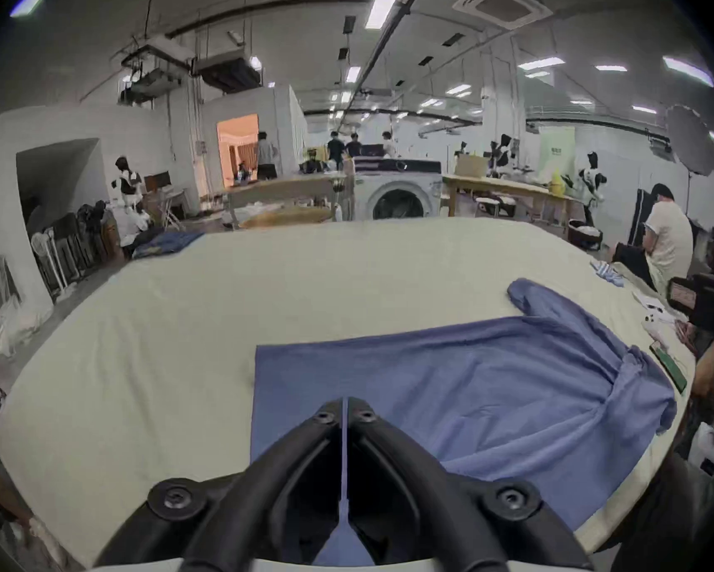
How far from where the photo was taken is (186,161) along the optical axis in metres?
4.122

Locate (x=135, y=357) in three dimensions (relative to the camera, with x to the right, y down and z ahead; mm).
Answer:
(-375, 118, 272)

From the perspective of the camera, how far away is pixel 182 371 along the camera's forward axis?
266 mm

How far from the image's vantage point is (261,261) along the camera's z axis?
0.616 metres

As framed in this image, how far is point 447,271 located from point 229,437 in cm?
54.1

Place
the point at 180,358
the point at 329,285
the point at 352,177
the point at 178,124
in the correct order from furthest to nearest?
the point at 178,124 → the point at 352,177 → the point at 329,285 → the point at 180,358

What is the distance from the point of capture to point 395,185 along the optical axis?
4.551ft

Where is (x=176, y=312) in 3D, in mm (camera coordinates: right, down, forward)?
(-367, 52, 391)

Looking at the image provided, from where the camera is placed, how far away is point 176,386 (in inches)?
9.54

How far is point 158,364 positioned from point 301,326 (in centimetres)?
24.6

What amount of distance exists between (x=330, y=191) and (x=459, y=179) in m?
0.869

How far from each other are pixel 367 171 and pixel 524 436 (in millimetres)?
1428

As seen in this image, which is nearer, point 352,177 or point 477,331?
point 477,331

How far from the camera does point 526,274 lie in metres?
0.546

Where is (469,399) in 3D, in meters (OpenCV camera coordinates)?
(0.133, 0.129, 0.236)

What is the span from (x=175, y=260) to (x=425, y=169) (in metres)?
1.426

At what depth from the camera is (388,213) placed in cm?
150.4

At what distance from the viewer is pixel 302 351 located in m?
0.308

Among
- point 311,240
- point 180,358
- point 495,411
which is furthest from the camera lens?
point 311,240

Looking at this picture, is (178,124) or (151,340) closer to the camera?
(151,340)

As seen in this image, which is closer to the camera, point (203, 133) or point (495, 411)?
point (495, 411)

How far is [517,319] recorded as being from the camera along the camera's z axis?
0.345m

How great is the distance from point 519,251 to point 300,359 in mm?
775
